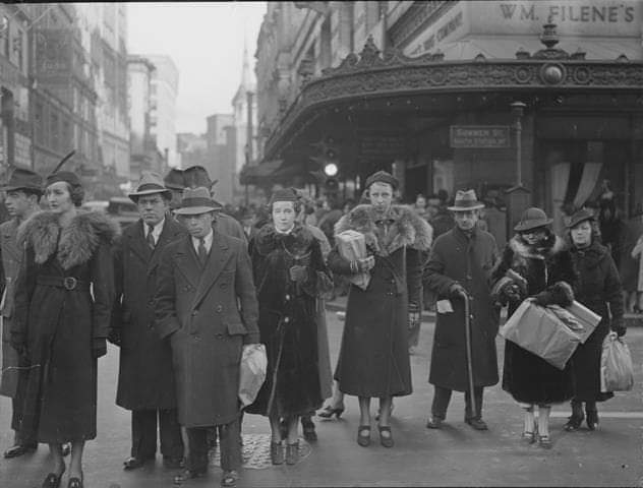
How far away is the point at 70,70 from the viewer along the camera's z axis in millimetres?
37000

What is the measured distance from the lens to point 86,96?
47312 mm

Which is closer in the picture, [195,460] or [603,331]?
[195,460]

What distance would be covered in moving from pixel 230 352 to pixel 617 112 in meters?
13.0

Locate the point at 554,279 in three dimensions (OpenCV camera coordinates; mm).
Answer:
(1759, 264, 5871)

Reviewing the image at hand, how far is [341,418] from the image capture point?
22.4 feet

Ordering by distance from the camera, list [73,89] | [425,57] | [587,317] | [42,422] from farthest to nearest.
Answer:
[73,89], [425,57], [587,317], [42,422]

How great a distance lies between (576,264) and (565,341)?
0.96m

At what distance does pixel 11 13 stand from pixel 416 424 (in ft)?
22.3

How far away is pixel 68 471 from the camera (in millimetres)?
4996

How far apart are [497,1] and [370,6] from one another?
11.4 metres

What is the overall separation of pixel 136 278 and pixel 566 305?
10.2ft

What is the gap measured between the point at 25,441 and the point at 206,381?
64.1 inches

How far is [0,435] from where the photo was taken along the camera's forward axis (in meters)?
6.25

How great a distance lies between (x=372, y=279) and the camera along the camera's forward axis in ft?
19.8

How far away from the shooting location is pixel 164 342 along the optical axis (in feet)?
17.4

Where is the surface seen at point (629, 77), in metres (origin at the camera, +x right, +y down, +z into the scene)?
(5.56, -3.00, 14.07)

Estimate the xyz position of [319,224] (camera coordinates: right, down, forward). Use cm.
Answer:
(-3, -37, 1447)

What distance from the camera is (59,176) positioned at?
5266 mm

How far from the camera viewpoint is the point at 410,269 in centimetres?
634

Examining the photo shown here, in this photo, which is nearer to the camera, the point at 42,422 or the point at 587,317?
the point at 42,422

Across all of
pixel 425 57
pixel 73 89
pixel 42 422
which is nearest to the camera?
pixel 42 422
